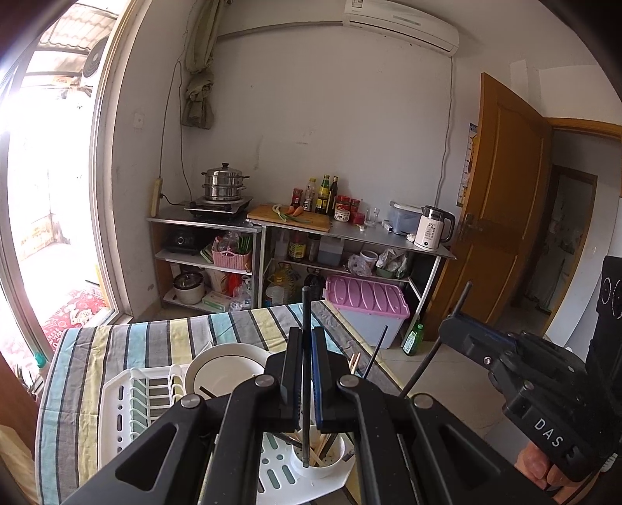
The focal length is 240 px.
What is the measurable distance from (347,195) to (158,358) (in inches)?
57.50

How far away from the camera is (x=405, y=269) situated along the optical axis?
1571 millimetres

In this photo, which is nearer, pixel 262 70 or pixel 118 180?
pixel 118 180

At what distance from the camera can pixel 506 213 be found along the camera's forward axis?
1.139 meters

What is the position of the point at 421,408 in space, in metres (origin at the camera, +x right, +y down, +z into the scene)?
(0.037, 0.044, 0.062)

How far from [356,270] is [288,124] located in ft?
3.576

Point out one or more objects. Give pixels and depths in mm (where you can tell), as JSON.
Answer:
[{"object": "white utensil cup", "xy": [331, 466], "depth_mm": 220}, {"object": "white drying rack", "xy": [128, 392], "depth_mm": 292}, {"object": "single black chopstick", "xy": [306, 311]}, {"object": "white bowl", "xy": [222, 365], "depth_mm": 338}, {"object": "striped cloth", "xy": [117, 342], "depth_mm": 384}]

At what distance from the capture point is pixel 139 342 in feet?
1.328

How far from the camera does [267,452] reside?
275mm

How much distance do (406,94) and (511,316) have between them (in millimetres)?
2489

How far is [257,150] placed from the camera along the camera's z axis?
1.456 m

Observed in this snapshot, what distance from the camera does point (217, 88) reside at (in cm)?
122.7

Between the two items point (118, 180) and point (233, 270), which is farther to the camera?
point (233, 270)

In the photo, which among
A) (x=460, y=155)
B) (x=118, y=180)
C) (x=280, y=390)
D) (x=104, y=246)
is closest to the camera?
(x=280, y=390)

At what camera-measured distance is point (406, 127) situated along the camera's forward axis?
130.5cm

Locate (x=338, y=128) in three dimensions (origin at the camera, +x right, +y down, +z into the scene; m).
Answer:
(0.201, -0.945, 1.362)

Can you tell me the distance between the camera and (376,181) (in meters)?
1.492

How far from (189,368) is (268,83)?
5.602 feet
